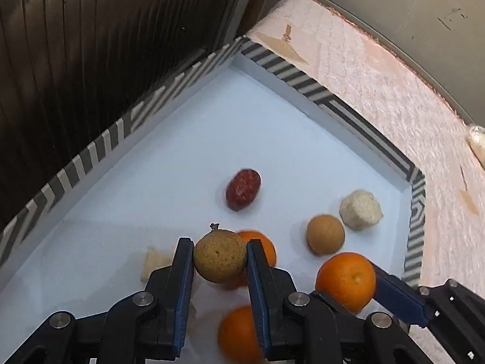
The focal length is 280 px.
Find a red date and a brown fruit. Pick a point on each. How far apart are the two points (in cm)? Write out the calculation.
Red date: at (245, 184), depth ≈ 17.0 cm
Brown fruit: at (324, 230), depth ≈ 16.4 cm
Offset across the image ≈ 5.9 cm
Depth offset = 17.0 − 16.4 = 0.6 cm
Total distance = √(offset across the image² + depth offset²) = √(5.9² + 0.6²) = 5.9 cm
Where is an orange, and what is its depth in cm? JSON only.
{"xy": [346, 274], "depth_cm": 12.2}
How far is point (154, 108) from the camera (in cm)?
16.9
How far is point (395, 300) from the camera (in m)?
0.118
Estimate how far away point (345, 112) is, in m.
0.226
